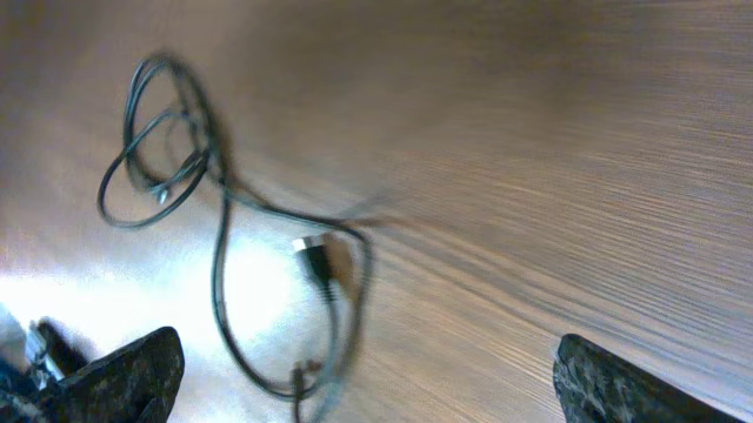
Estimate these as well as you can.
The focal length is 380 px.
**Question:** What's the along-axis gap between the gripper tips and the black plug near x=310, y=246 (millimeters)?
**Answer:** 185 millimeters

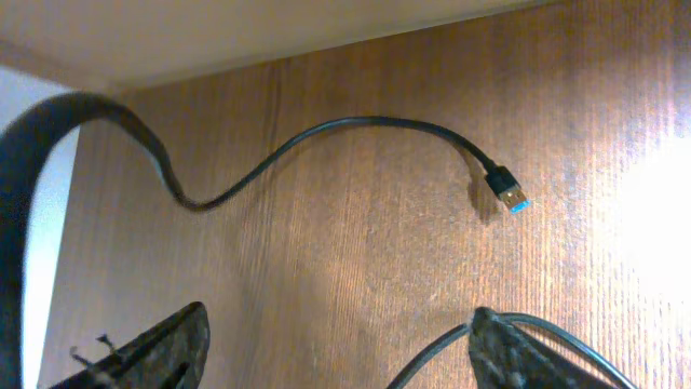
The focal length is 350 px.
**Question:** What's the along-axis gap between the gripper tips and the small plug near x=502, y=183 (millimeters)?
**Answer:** 139 millimeters

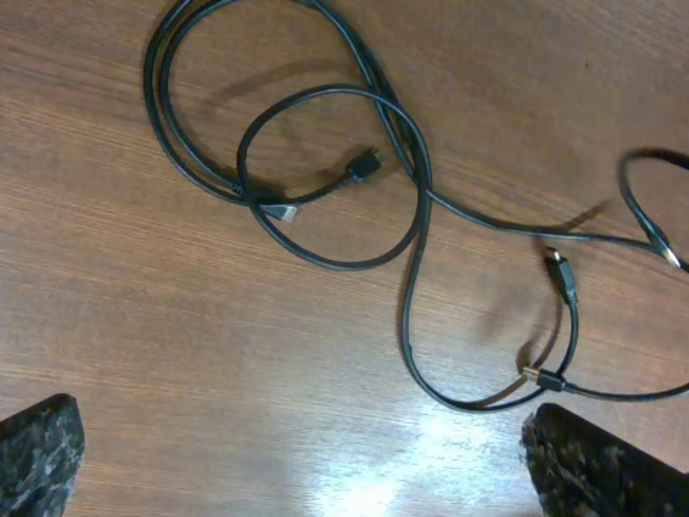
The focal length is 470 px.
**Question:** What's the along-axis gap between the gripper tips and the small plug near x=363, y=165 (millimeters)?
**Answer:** 253 millimeters

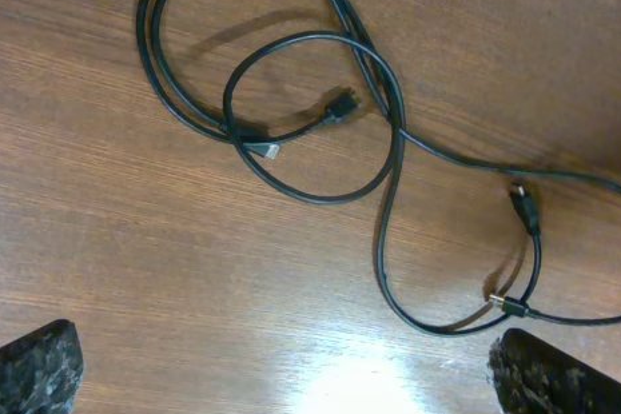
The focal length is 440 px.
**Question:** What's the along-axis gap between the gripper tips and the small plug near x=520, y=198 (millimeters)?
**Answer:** 267 millimeters

